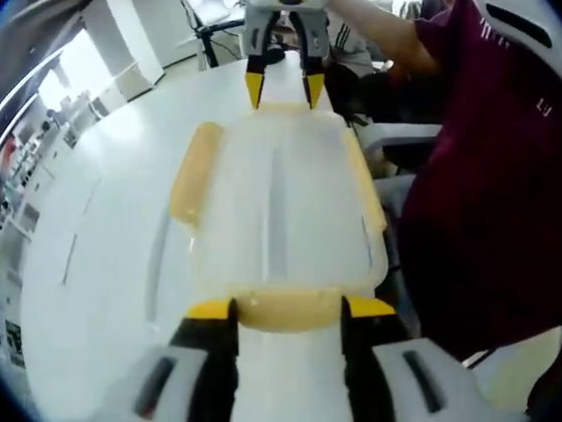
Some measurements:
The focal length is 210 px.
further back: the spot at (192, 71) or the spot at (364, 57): the spot at (192, 71)
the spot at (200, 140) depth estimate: 16.5 centimetres
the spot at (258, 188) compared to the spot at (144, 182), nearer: the spot at (258, 188)
